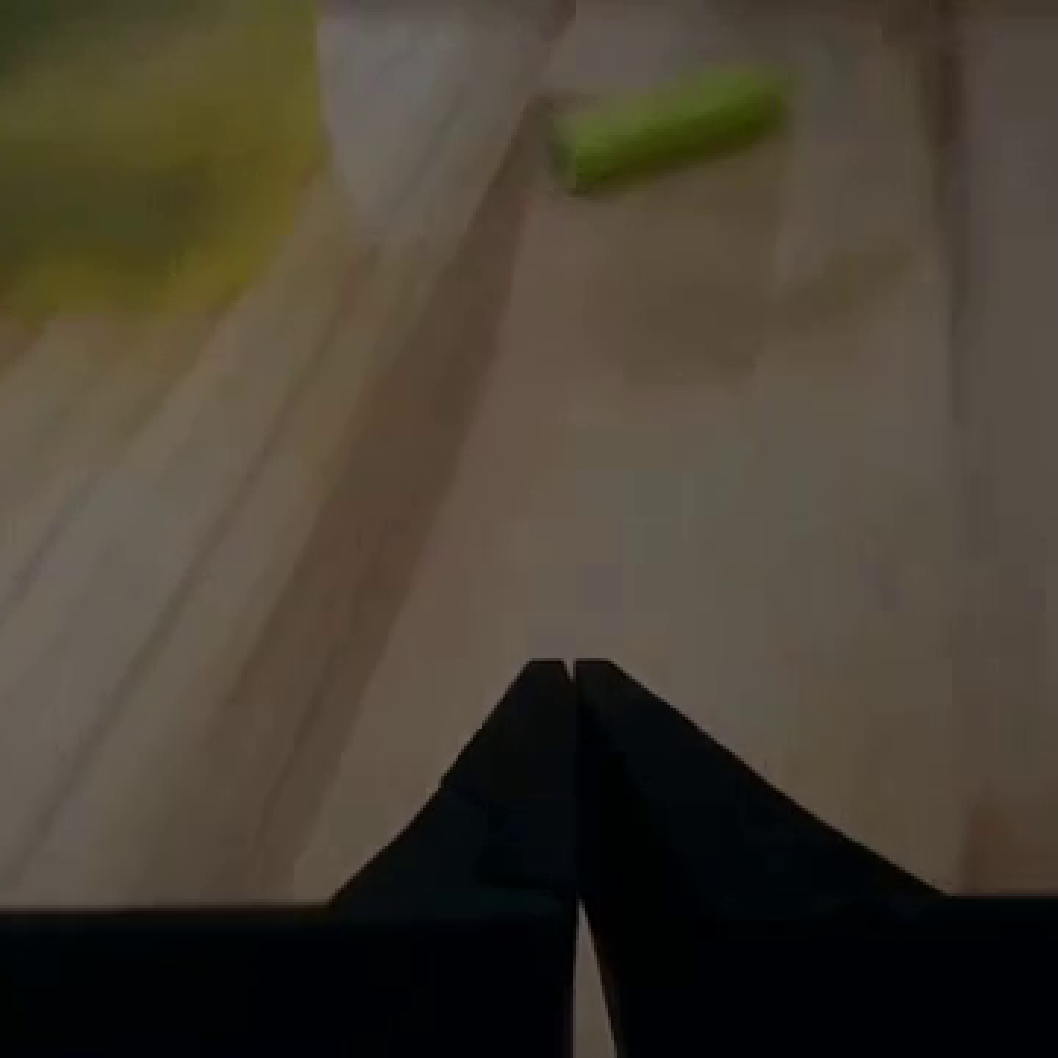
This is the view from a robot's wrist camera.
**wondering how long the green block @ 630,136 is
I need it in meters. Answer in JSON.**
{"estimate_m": 0.077}

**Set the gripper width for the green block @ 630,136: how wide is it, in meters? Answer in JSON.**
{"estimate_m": 0.023}

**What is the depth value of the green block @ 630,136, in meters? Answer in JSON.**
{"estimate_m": 0.294}

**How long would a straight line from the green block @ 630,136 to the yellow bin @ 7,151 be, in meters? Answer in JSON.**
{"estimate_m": 0.177}

